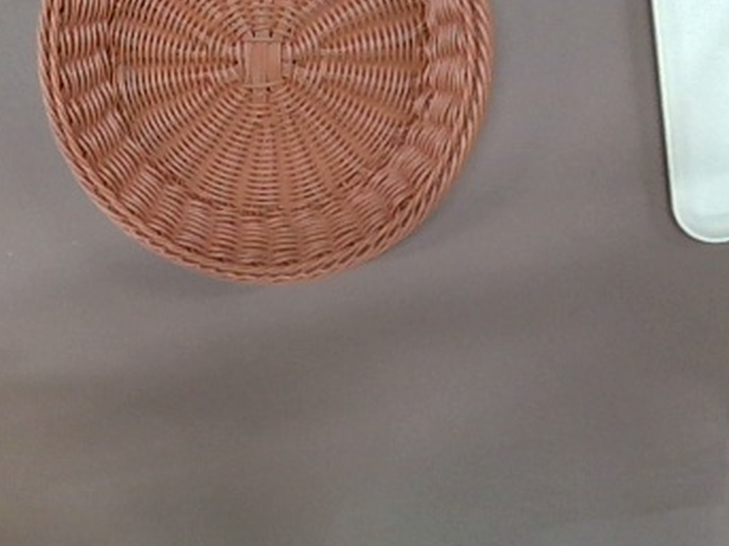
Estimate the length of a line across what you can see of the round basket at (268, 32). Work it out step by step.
Physical size ≈ 28.6 cm
Edge pixels: (41, 46), (489, 46)
Size in the image = 489 − 41 = 448 px
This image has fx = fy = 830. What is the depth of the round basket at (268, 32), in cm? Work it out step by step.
Depth = focal length × physical size ÷ size in the image = 830 × 28.6 ÷ 448 = 53.0 cm
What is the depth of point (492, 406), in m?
0.655
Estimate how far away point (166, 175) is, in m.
0.599
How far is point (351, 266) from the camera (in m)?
0.571
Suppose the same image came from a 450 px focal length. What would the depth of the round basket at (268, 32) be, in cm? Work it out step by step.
Depth = focal length × physical size ÷ size in the image = 450 × 28.6 ÷ 448 = 28.7 cm
